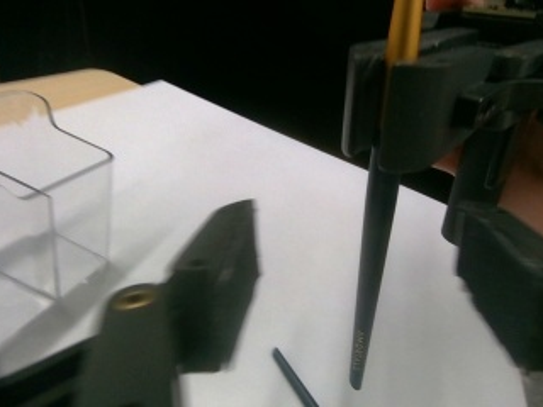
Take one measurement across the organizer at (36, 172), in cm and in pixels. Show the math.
Real size ≈ 12.4 cm
Opposite edges: (38, 95), (38, 316)
Size in the image = 316 - 95 = 221 px
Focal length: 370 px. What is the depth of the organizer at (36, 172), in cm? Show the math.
Distance = focal length × real size / size in the image = 370 × 12.4 / 221 = 20.8 cm
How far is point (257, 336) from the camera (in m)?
0.244
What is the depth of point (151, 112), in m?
0.436
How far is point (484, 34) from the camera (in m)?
0.137
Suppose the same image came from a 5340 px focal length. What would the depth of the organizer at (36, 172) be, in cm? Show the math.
Distance = focal length × real size / size in the image = 5340 × 12.4 / 221 = 299.6 cm
